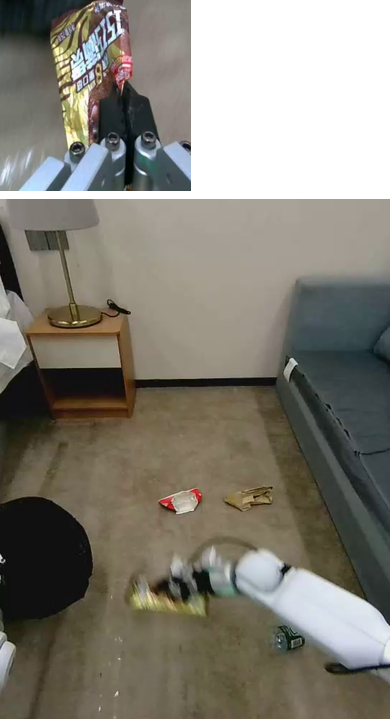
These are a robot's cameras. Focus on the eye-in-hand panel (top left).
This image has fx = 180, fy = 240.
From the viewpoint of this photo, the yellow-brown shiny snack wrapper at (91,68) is 164 millimetres away.
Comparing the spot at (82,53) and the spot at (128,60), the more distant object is the spot at (82,53).
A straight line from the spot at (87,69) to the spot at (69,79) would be 22 millimetres long.
